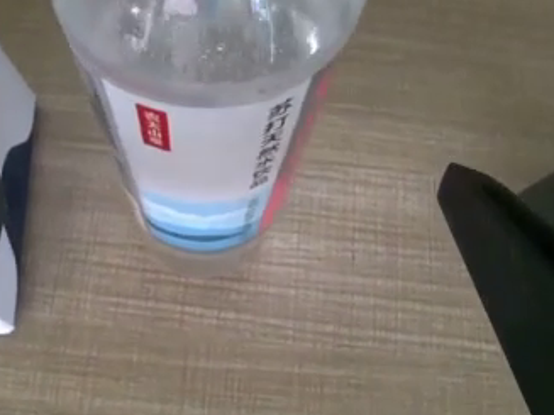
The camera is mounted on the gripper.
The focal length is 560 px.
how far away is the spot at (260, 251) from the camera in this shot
26.3 cm
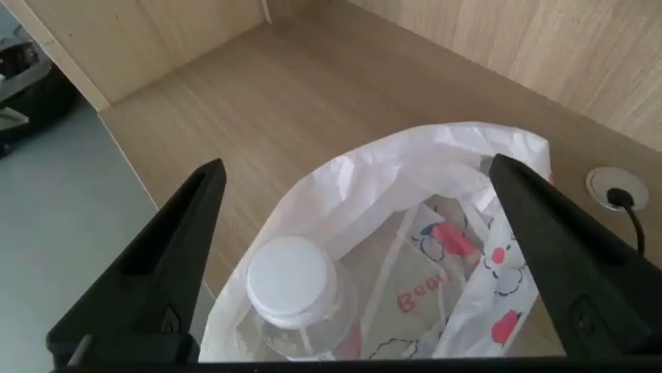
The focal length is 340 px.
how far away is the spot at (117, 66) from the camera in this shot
49.8 cm
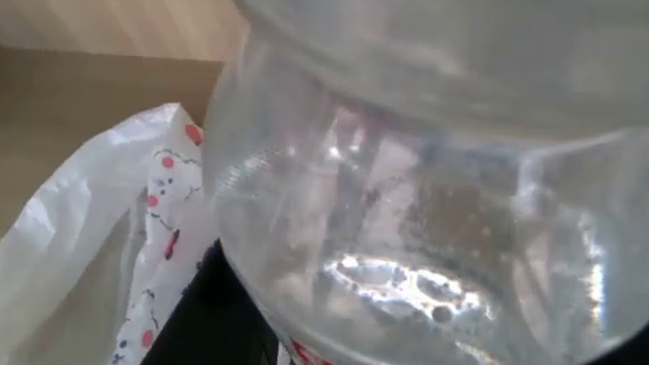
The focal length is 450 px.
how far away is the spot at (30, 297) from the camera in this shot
43.1 cm
